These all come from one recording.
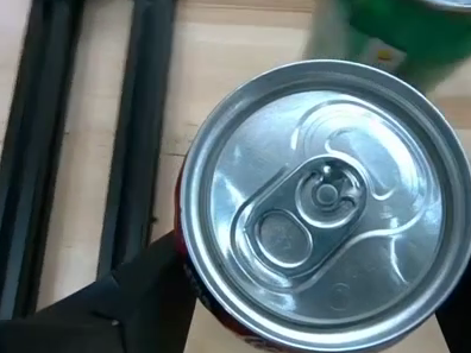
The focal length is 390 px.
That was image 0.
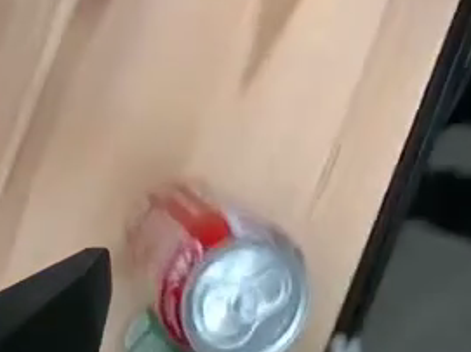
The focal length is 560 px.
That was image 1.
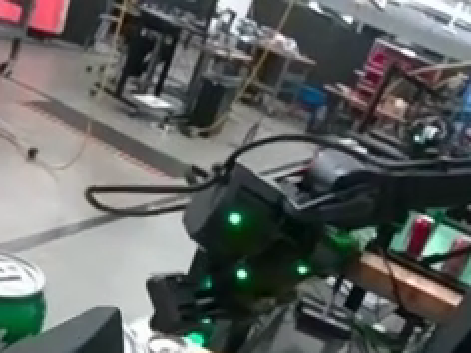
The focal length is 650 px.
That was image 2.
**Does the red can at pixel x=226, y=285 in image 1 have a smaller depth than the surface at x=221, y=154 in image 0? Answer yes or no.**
No

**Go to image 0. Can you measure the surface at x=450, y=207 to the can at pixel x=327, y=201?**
Approximately 26 millimetres

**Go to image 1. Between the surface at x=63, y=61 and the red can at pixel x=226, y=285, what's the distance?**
Approximately 159 millimetres

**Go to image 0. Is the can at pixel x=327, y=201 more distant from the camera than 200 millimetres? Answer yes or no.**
No

